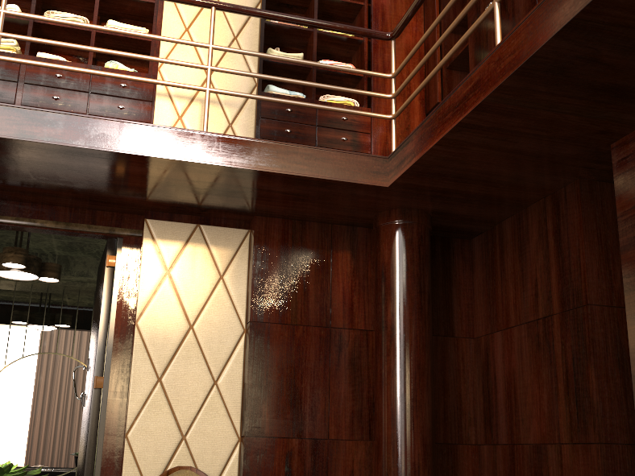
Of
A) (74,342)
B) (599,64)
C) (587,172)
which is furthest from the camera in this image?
(74,342)

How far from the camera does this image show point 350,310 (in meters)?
4.04

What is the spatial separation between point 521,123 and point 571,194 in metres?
0.74

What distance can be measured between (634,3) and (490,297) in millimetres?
2205

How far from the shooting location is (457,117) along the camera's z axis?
2.93m

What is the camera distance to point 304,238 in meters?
4.09

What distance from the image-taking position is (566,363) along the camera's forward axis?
3.35 metres

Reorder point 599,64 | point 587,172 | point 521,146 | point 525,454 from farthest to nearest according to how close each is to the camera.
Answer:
point 525,454 > point 587,172 > point 521,146 > point 599,64

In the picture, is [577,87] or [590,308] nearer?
[577,87]

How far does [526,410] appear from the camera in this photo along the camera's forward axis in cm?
362

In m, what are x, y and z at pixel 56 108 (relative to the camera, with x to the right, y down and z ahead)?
(-1.48, -0.74, 4.05)

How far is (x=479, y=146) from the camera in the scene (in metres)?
3.11

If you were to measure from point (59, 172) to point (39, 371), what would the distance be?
2.44m

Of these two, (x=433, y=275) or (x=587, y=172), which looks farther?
(x=433, y=275)

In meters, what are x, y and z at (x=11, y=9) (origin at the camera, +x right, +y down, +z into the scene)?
(-1.83, -1.37, 4.28)

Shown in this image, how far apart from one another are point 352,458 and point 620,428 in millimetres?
1371

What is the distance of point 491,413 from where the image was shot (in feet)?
12.9

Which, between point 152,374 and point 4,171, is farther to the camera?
point 152,374

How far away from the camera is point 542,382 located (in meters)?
3.52

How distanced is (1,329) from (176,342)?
2.26m

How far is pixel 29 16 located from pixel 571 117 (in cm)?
246

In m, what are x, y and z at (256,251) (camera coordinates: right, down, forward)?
(-0.34, 0.08, 3.99)

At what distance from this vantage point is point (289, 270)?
401 cm
